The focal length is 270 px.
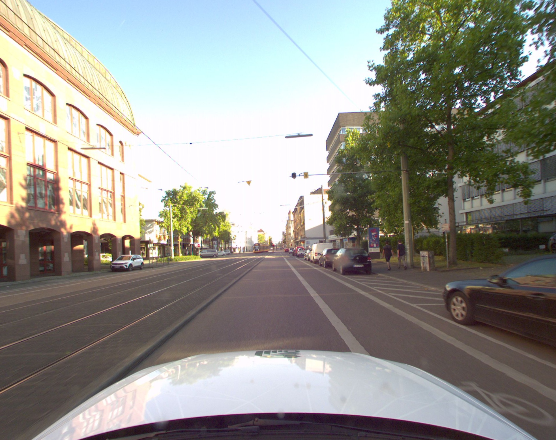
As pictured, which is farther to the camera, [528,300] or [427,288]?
[427,288]

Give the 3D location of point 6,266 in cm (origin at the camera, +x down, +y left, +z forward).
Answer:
(336, 1994, 1958)

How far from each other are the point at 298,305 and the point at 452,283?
144 inches

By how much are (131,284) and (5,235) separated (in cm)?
1038

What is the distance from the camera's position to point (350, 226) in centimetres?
3020

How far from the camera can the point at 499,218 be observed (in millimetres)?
25105

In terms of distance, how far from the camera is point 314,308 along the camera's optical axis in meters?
6.96

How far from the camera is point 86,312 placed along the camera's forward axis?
7.27 m

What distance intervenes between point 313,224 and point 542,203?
5300 cm

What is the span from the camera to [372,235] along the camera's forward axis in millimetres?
26012

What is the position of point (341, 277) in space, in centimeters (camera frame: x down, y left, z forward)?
(291, -322, 1371)

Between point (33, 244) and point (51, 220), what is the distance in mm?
3775

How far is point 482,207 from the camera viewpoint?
3140 cm

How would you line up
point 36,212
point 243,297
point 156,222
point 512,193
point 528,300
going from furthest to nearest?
point 156,222
point 512,193
point 36,212
point 243,297
point 528,300

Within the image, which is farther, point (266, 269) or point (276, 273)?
point (266, 269)

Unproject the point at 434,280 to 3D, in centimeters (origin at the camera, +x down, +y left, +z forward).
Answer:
(246, -638, 1114)

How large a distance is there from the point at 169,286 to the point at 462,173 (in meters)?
15.2

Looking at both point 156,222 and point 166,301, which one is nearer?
point 166,301

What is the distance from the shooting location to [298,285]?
11.4 metres

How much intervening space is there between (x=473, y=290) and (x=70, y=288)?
723 inches

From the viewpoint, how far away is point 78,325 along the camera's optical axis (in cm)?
590

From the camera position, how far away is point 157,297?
915cm

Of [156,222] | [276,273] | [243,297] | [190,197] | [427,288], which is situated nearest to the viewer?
[243,297]
